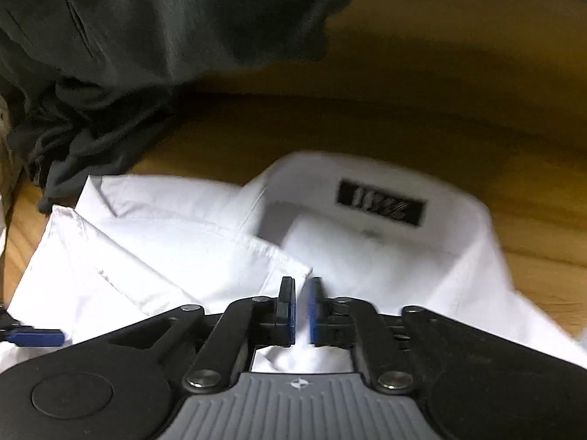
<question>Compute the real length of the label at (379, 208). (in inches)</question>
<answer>2.1 inches</answer>
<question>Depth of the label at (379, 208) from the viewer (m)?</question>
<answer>0.187 meters</answer>
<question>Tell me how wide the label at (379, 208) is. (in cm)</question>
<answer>1.6 centimeters</answer>
